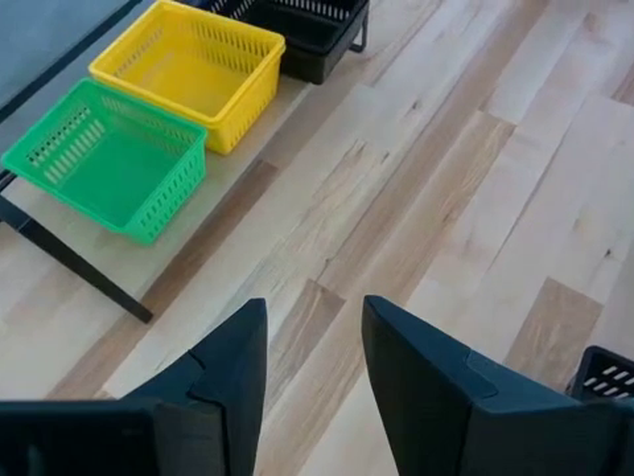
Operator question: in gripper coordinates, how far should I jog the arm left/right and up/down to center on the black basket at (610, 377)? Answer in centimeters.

Move the gripper 22.3 cm right and 13.3 cm down.

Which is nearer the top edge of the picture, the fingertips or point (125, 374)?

The fingertips are nearer the top of the picture than point (125, 374).

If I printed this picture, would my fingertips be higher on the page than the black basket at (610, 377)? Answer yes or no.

Yes.

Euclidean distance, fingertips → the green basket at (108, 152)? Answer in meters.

That's about 0.391 m.

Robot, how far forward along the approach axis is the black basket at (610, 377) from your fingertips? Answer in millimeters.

Roughly 148 mm.

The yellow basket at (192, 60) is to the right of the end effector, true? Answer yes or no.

No

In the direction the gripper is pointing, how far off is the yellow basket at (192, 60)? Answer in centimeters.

Close to 40.6 cm.

